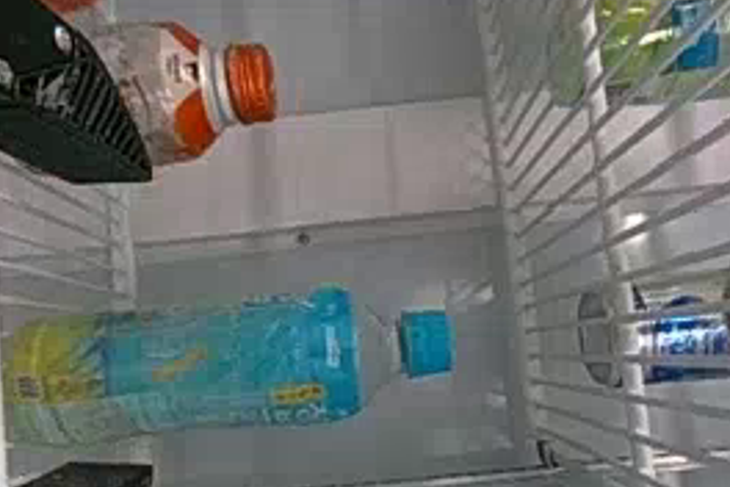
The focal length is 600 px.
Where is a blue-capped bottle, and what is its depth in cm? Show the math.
Pixel: (275, 358)
Opposite edges: (8, 390), (453, 341)
Size in the image = sqrt((453 - 8)**2 + (390 - 341)**2) = 448 px
Physical size ~ 20.3 cm
Distance = focal length * physical size / size in the image = 600 * 20.3 / 448 = 27.2 cm
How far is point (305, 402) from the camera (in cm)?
26.7
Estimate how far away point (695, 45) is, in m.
0.281
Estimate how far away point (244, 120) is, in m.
0.300
